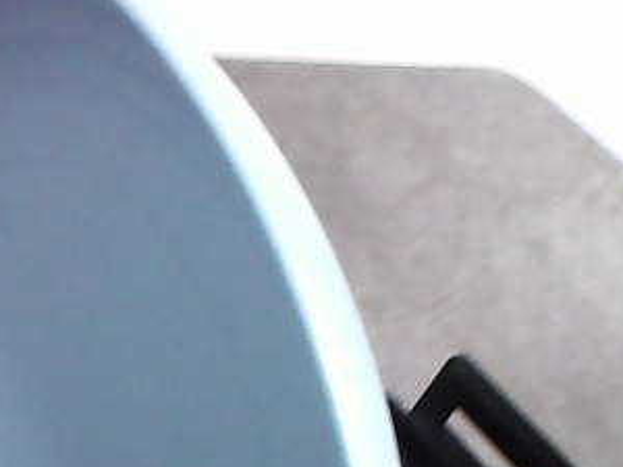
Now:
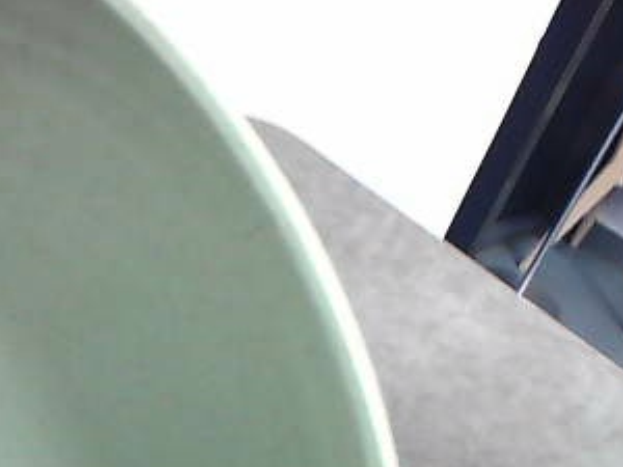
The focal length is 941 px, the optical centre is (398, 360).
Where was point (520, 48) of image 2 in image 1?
out of view
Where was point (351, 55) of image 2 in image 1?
[599, 19]
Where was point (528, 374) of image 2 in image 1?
out of view
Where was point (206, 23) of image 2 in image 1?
out of view
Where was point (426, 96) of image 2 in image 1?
out of view
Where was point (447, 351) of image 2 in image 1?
out of view
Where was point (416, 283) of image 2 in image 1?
out of view
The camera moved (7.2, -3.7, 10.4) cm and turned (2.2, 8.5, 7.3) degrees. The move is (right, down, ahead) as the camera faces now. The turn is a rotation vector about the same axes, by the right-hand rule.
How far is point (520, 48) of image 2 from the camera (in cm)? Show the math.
Match in image 1: out of view, so can't triangulate
Depth by eye ≈ 144.0 cm
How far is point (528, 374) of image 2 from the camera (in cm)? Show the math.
Match in image 1: out of view, so can't triangulate
Depth by eye ≈ 78.2 cm
